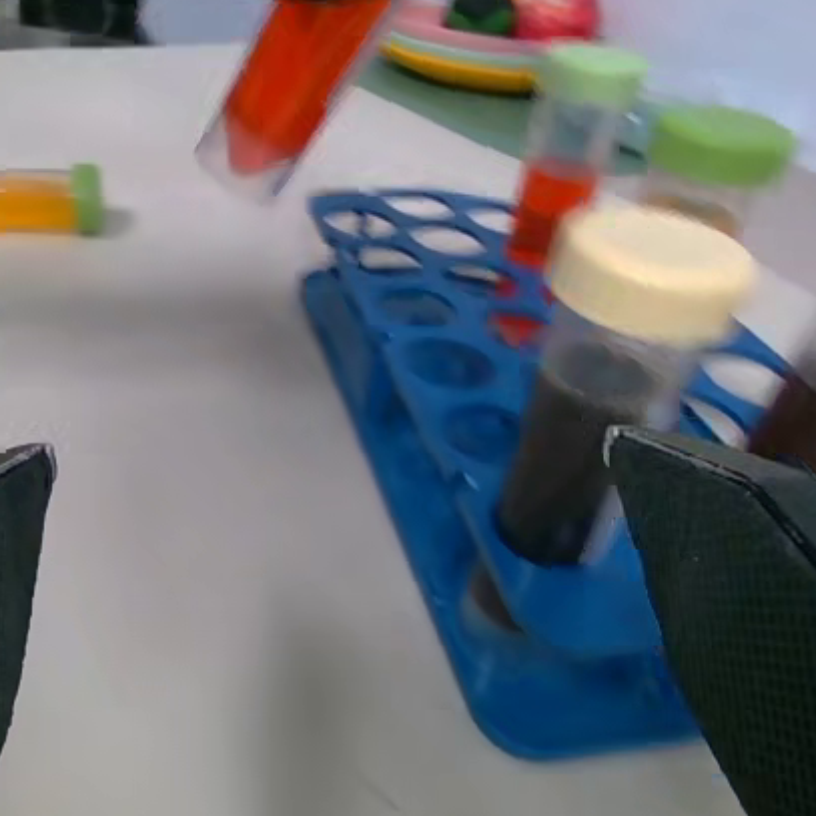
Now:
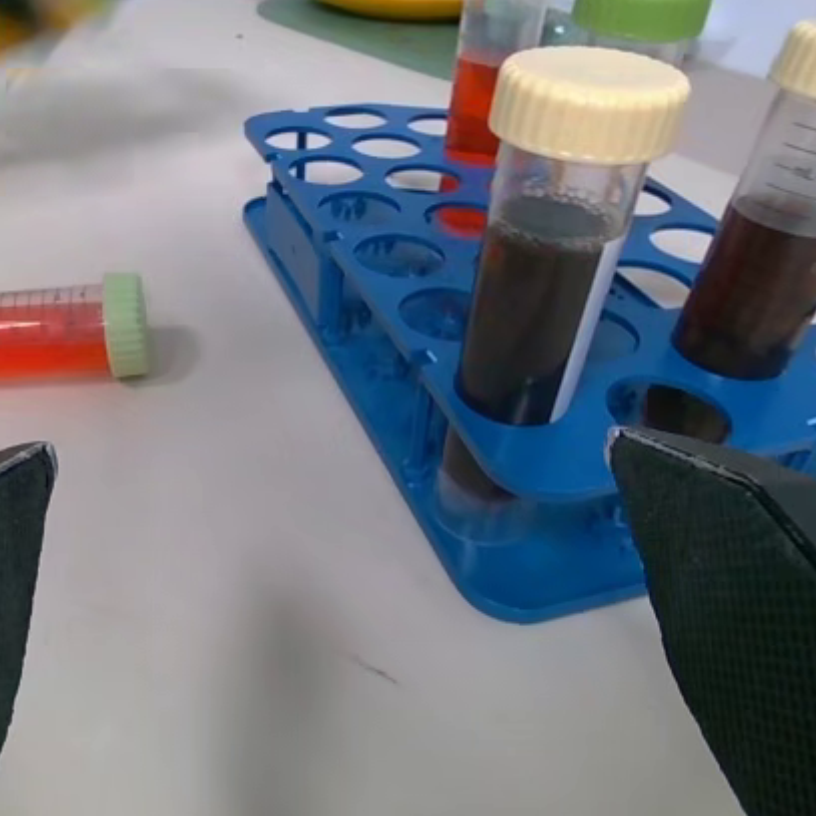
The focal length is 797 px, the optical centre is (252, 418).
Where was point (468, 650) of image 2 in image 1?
[475, 783]
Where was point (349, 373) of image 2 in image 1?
[387, 469]
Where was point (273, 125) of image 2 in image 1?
[337, 203]
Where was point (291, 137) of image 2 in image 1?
[353, 218]
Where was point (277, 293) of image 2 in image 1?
[324, 373]
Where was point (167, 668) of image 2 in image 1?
[174, 766]
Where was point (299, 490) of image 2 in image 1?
[324, 588]
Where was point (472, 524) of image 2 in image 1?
[491, 650]
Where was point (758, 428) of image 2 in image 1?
hidden
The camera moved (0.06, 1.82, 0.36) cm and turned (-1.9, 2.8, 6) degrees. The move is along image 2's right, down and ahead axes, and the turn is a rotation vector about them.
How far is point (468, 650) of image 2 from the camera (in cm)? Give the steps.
Same point in image 1: (475, 783)
Lens distortion: small
Without the rotation = (475, 783) rotated by (1.9, -2.8, -6) degrees = (465, 724)
Shift in y = 724 - 650 = 74 px
Pixels from centre = 724 - 418 = 306 px
Depth = (focal length · move down - pixels from centre · move ahead) / shift = (797 · 1.82 - 306 · 0.36) / 74 = (1450.54 - 110.16) / 74 = 1340.38 / 74 = 18.1 cm
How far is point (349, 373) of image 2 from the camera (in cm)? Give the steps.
Same point in image 1: (387, 469)
Lens distortion: small
Without the rotation = (387, 469) rotated by (1.9, -2.8, -6) degrees = (350, 430)
Shift in y = 430 - 373 = 57 px
Pixels from centre = 430 - 418 = 12 px
Depth = (focal length · move down - pixels from centre · move ahead) / shift = (797 · 1.82 - 12 · 0.36) / 57 = (1450.54 - 4.32) / 57 = 1446.22 / 57 = 25.4 cm
